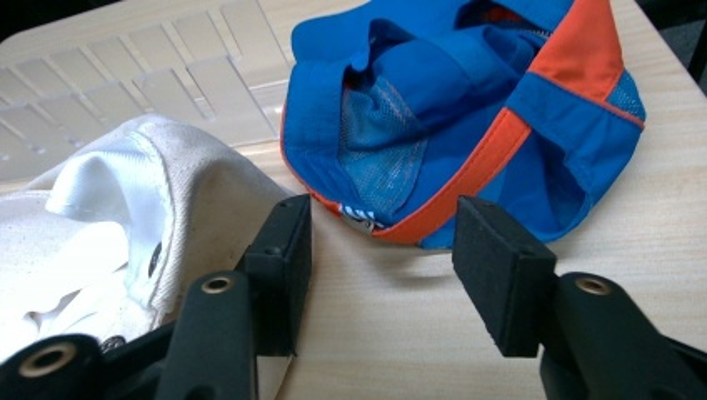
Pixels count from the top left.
Input: Where in the image do you see the blue cap, and how far from the camera (in centimeters)?
Output: [466, 125], 20 cm
Input: How far away from the viewer does the point at [202, 94] sit in centimeters? Round it.
Output: 22
Input: Ranking the point at [519, 214] and the point at [162, 165] by distance from the camera, which comes out farther?
Output: point at [519, 214]
